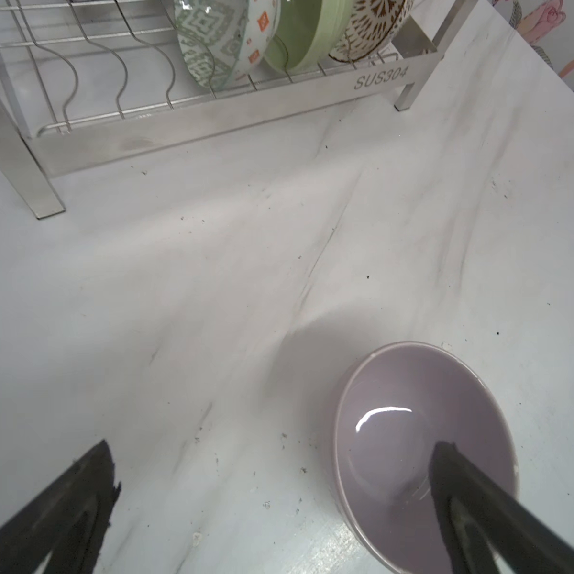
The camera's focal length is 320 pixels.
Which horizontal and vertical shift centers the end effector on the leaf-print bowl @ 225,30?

left: 40 millimetres and up: 146 millimetres

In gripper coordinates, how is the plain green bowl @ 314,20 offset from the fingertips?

right: 36 millimetres, up: 144 millimetres and forward: 249 millimetres

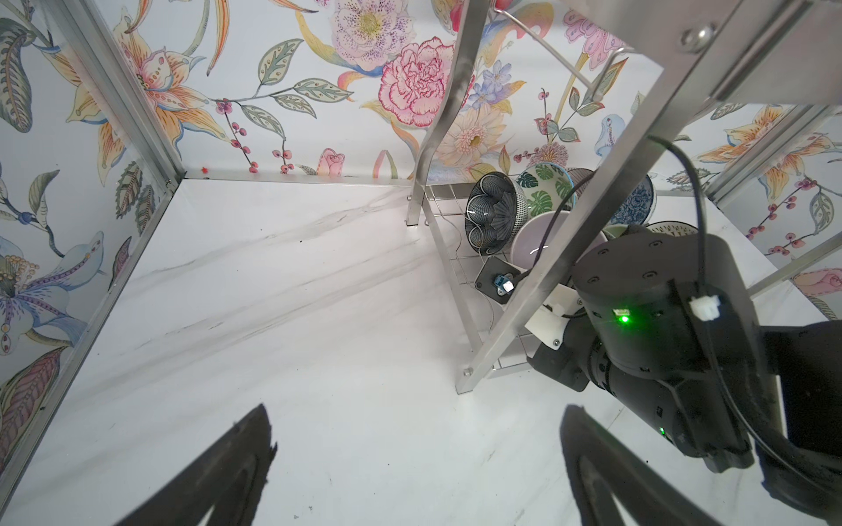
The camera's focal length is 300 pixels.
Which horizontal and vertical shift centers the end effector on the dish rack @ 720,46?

right: 104 millimetres and up: 102 millimetres

